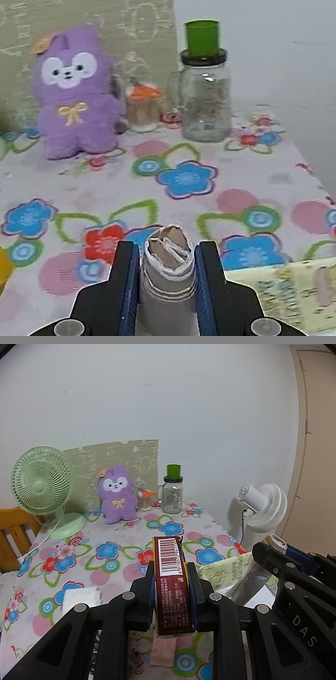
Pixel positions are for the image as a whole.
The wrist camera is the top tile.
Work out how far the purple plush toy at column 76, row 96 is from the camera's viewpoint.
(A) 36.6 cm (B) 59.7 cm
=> B
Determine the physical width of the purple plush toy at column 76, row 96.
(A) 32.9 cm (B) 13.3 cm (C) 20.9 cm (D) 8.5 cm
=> B
